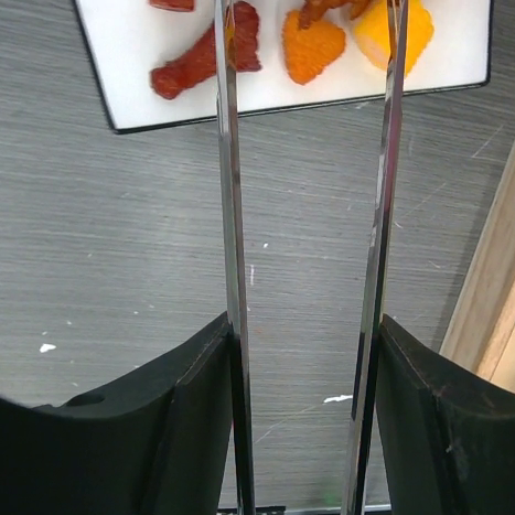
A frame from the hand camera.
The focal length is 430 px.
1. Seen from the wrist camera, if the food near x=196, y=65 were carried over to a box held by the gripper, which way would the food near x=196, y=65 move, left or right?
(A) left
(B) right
B
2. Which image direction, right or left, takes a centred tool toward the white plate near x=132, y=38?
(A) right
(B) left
B
